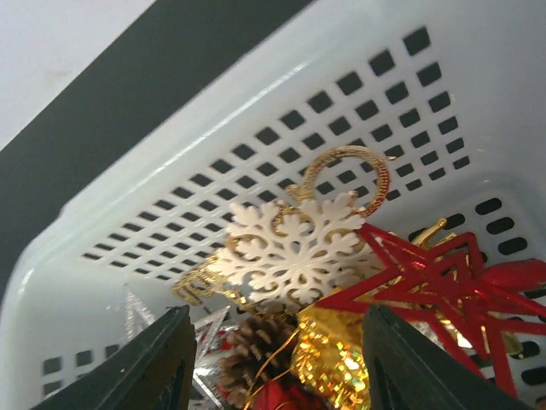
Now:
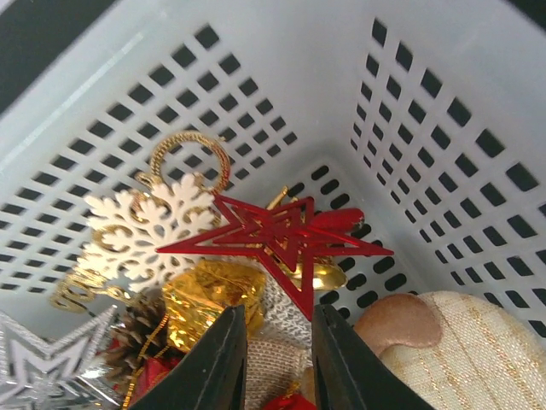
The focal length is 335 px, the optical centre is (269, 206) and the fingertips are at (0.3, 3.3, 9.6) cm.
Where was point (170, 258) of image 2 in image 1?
[298, 275]
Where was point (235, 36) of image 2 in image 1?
[450, 42]
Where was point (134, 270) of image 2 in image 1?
[259, 280]
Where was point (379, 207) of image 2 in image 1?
out of view
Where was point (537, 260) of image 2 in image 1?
out of view
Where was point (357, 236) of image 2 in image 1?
[533, 294]
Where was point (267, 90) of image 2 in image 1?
[459, 107]
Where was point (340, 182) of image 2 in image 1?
[516, 222]
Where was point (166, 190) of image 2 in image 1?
[316, 206]
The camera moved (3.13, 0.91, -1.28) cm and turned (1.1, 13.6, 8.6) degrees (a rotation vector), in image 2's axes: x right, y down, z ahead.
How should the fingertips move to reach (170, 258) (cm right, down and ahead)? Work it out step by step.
In image 1: (298, 275)
Lens distortion: small
Without the rotation = (298, 275) rotated by (-1.1, -13.6, -8.6) degrees = (229, 283)
Shift in x = 229 - 170 = 59 px
Pixels from centre = 229 - 269 = -40 px
Depth = (focal length * move right - pixels from centre * move ahead) / shift = (335 * 3.13 - (-40) * (-1.28)) / 59 = (1048.55 - 51.2) / 59 = 997.35 / 59 = 16.9 cm
Right of the camera = (x - centre x) * depth / focal length = (170 - 269) * 16.9 / 335 = -5.0 cm
Down from the camera = (y - centre y) * depth / focal length = (258 - 206) * 16.9 / 335 = 2.6 cm
From the fingertips = (right, down, depth) - fingertips = (-5.0, 2.6, 16.9) - (0.3, 3.3, 9.6) = (-5.3, -0.7, 7.3) cm
Is that point where the fingertips would close? no
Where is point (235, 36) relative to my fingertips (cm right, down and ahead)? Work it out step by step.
In image 1: (450, 42)
Lens distortion: small
Without the rotation = (450, 42) rotated by (-1.1, -13.6, -8.6) degrees = (334, 46)
Shift in x = 334 - 235 = 99 px
Pixels from centre = 334 - 269 = 65 px
Depth = (focal length * move right - pixels from centre * move ahead) / shift = (335 * 3.13 - 65 * (-1.28)) / 99 = (1048.55 - (-83.2)) / 99 = 1131.75 / 99 = 11.4 cm
Right of the camera = (x - centre x) * depth / focal length = (235 - 269) * 11.4 / 335 = -1.2 cm
Down from the camera = (y - centre y) * depth / focal length = (36 - 206) * 11.4 / 335 = -5.8 cm
From the fingertips = (right, down, depth) - fingertips = (-1.2, -5.8, 11.4) - (0.3, 3.3, 9.6) = (-1.5, -9.1, 1.8) cm
Is that point where the fingertips would close? no
